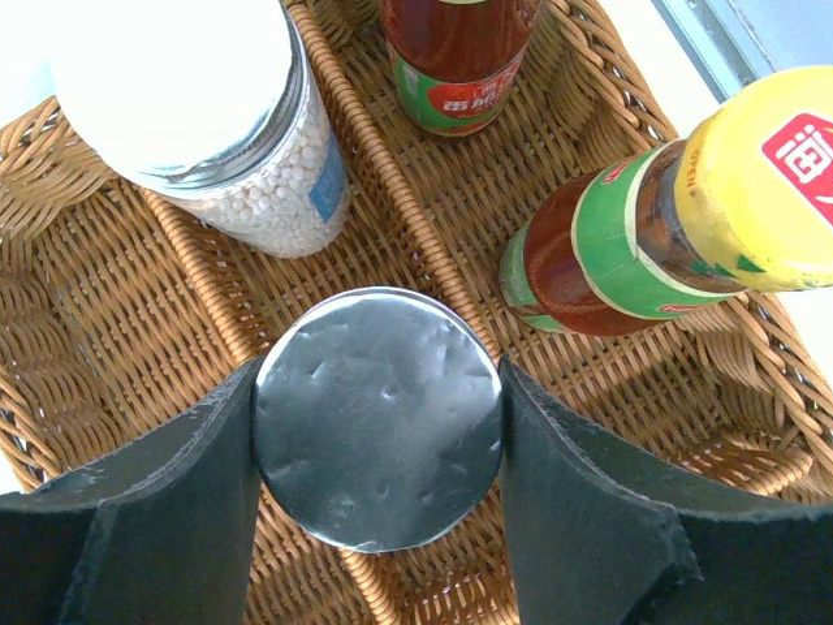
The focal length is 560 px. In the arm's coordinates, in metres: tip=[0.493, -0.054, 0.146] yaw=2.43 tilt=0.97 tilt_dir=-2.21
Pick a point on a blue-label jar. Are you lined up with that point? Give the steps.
Blue-label jar: at (379, 430)
Going straight down, the gripper lands at: (382, 376)
Error right in the image ≈ 0.002 m
Error up in the image ≈ -0.010 m
Image right, in the arm's axes = (cos(yaw), sin(yaw)) = (cos(2.43), sin(2.43)) = (-0.757, 0.653)
Image up, in the arm's axes = (-sin(yaw), cos(yaw)) = (-0.653, -0.757)
Move = error right × image right + error up × image up = 0.002 × (-0.757, 0.653) + (-0.010) × (-0.653, -0.757) = (0.005, 0.009) m
Goal = tip + move = (0.493, -0.054) + (0.005, 0.009) = (0.498, -0.045) m
Length of the move = √(0.005² + 0.009²) = 0.010 m
Lined up (within 0.02 m)? 0.010 < 0.02, so yes
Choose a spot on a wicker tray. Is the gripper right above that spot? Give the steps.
Wicker tray: at (14, 300)
Going straight down, the gripper lands at: (382, 376)
Error right in the image ≈ -0.180 m
Error up in the image ≈ 0.030 m
Image right, in the arm's axes = (cos(yaw), sin(yaw)) = (cos(2.43), sin(2.43)) = (-0.757, 0.653)
Image up, in the arm's axes = (-sin(yaw), cos(yaw)) = (-0.653, -0.757)
Move = error right × image right + error up × image up = -0.180 × (-0.757, 0.653) + 0.030 × (-0.653, -0.757) = (0.117, -0.140) m
Goal = tip + move = (0.493, -0.054) + (0.117, -0.140) = (0.610, -0.194) m
Length of the move = √(0.117² + (-0.140)²) = 0.182 m
Lined up (within 0.02 m)? 0.182 ≥ 0.02, so no
